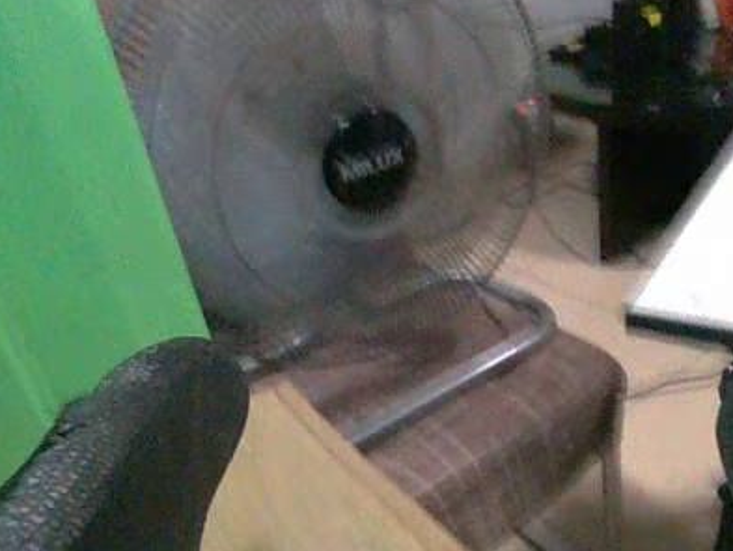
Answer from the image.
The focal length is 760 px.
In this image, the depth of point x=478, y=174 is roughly 812mm.
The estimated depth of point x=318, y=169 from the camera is 702mm.
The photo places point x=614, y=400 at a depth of 844mm.
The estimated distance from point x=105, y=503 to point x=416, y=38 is 714mm.
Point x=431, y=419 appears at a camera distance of 790mm.
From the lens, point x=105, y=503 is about 66mm away.
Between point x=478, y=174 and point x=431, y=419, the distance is 264mm.
